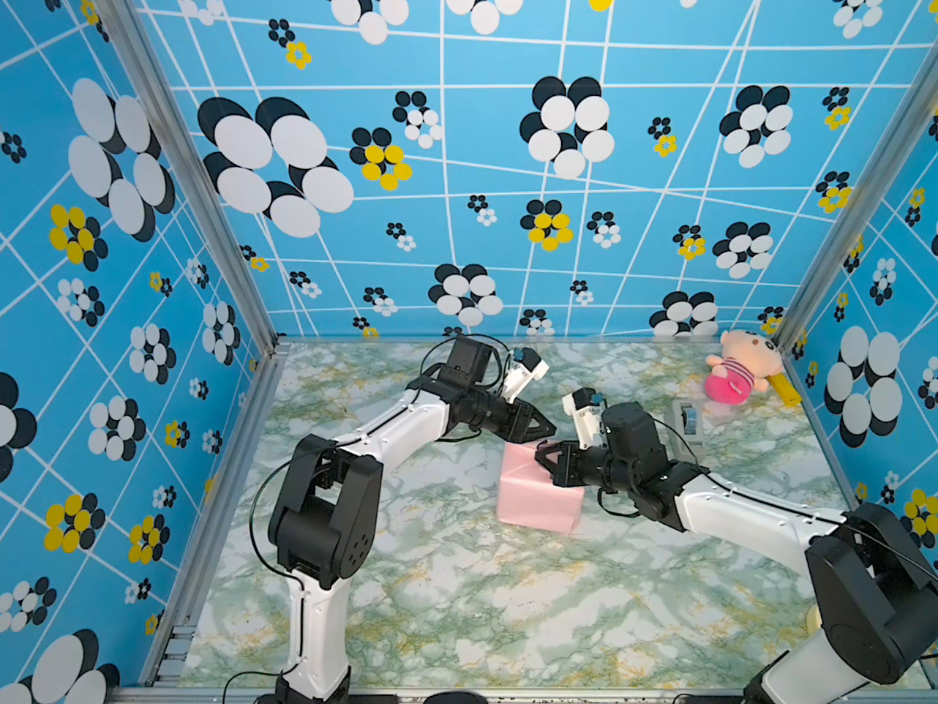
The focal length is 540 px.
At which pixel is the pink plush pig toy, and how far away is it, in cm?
(746, 362), 109.5 cm
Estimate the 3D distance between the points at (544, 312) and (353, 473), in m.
0.78
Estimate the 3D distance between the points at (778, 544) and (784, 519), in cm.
2.5
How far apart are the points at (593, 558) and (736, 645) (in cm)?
24.3
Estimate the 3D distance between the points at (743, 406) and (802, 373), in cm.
21.5
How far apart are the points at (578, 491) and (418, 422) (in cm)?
31.6
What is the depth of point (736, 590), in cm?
87.3
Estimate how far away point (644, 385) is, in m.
1.15
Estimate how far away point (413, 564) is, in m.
0.90
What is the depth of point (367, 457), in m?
0.56
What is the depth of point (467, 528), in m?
0.94
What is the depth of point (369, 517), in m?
0.55
